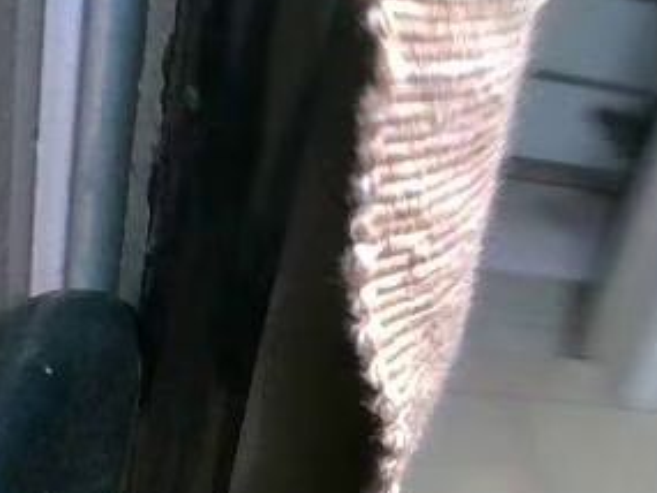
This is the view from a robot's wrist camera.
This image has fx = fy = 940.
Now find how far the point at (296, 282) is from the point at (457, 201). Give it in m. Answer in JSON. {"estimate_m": 0.017}
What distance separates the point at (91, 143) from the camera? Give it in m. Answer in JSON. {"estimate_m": 0.091}
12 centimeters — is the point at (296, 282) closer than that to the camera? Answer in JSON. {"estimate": true}
